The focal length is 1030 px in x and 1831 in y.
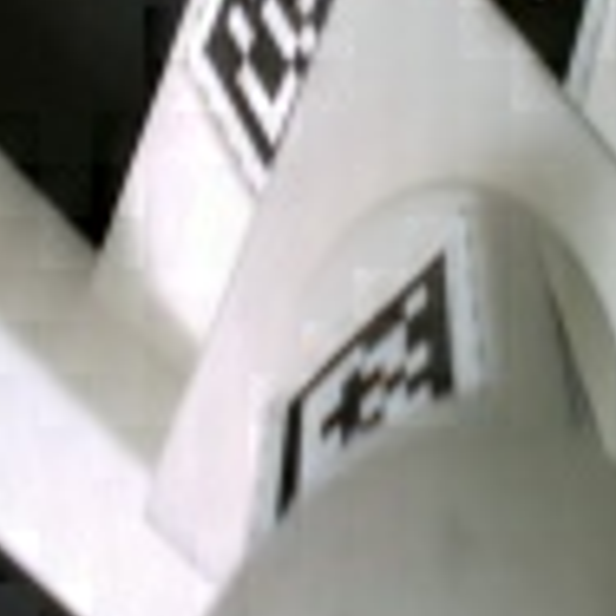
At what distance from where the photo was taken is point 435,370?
99 mm

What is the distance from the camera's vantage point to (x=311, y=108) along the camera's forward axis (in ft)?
0.406

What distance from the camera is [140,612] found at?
17.6 cm

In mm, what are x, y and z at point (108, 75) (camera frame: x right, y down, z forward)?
(-35, -23, 189)

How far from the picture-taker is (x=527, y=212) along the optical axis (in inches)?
4.60

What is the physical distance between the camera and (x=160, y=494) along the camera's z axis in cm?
13.7

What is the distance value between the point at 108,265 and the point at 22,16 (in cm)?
2.8

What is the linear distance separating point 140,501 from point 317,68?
0.065 metres

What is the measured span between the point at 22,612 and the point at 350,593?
0.532ft

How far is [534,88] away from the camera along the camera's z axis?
0.121 meters

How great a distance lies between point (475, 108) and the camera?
0.122m

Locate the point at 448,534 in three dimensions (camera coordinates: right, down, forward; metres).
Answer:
(0.009, 0.008, 0.066)

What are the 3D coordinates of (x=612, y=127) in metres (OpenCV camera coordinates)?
(0.049, -0.016, 0.163)

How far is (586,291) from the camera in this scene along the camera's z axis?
120 mm

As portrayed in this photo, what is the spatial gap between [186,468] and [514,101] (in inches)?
1.95

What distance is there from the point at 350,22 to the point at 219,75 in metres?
0.055

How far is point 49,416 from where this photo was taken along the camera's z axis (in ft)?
0.555
